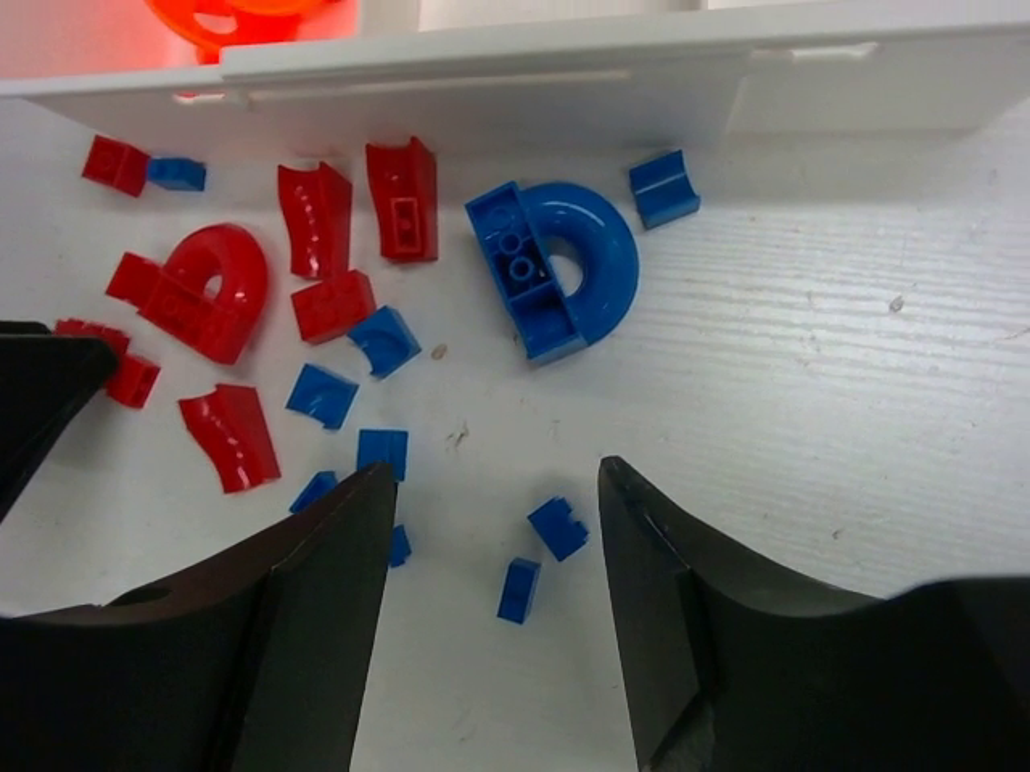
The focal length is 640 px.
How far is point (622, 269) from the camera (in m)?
0.177
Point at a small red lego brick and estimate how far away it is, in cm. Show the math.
Pixel: (403, 172)
Edge pixels: (399, 146), (410, 262)
Apparent size = sqrt((410 - 399)^2 + (262 - 146)^2) = 117 px
True size: about 3.4 cm
Depth = focal length * true size / apparent size = 640 * 3.4 / 117 = 18.6 cm
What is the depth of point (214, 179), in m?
0.218
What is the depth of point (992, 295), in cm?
16.5
